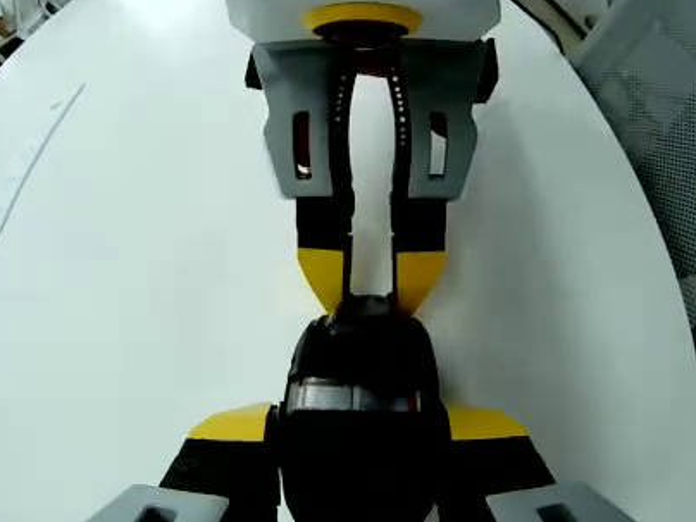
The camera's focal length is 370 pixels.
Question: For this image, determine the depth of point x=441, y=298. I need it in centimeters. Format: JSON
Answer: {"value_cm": 18.6}

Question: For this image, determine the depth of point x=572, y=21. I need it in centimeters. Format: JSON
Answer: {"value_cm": 164.2}

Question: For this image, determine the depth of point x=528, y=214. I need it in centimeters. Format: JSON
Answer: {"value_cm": 20.4}

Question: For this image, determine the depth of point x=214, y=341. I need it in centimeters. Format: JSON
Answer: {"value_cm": 18.6}

